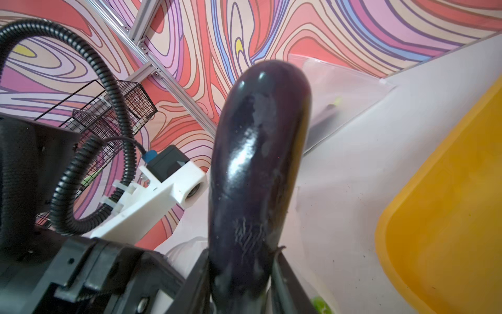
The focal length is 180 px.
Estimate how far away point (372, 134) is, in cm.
31.4
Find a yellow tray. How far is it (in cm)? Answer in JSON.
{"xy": [448, 217], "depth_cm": 18.3}
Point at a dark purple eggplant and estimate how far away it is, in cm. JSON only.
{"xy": [258, 168], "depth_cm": 6.3}
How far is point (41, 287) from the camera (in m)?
0.084
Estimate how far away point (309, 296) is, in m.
0.106
